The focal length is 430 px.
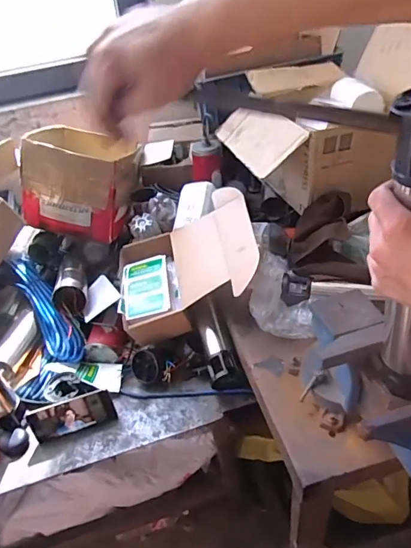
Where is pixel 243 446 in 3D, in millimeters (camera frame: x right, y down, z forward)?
(99, 454, 1057)

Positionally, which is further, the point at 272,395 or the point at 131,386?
the point at 131,386

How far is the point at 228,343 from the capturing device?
34.29 inches

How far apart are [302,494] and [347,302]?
0.308 m

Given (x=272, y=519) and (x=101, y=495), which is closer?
(x=101, y=495)

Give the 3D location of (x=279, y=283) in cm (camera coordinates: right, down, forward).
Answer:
(15.1, 2.3, 87.4)

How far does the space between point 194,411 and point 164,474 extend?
0.365 meters

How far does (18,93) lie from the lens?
149.6 centimetres

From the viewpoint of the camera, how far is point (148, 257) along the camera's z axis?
1051 mm

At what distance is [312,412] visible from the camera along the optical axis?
668 millimetres

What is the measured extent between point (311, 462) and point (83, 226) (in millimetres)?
794

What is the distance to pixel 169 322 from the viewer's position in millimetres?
893

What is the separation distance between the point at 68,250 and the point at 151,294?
1.403 feet

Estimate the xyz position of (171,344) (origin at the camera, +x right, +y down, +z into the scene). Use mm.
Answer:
(-74, 157, 923)

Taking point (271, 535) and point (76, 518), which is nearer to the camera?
point (76, 518)

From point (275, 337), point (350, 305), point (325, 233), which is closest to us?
point (350, 305)

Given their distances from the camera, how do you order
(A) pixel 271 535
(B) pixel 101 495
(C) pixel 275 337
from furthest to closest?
1. (A) pixel 271 535
2. (B) pixel 101 495
3. (C) pixel 275 337

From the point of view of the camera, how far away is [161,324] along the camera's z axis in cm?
89.2

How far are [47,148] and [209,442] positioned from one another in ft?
2.767

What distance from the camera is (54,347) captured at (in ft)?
3.051

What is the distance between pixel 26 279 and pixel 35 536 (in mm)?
702

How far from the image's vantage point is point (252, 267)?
82.5cm

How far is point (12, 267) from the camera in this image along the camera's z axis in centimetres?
106.4
